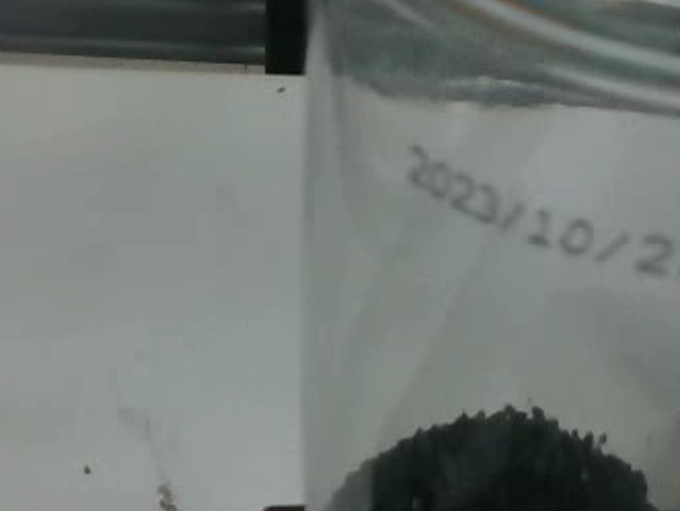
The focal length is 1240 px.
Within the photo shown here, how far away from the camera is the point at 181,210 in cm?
51.2

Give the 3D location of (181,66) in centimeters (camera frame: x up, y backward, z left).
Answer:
(12.3, -81.6, 10.3)

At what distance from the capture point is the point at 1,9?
0.792 metres

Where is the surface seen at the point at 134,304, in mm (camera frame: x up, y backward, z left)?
(-18, -463, 77)

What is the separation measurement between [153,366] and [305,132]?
168 mm

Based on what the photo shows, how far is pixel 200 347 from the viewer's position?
17.56 inches

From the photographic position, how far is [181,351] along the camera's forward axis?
444 millimetres

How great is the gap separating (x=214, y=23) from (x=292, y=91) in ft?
0.746

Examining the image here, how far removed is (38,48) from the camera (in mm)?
808

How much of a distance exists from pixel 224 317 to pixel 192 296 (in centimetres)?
1.7

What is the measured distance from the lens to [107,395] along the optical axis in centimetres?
42.4

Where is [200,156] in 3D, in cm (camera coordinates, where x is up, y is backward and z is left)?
(4.3, -54.4, 6.1)

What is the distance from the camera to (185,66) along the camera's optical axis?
0.816 m

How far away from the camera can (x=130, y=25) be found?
2.636 ft

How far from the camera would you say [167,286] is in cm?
47.3
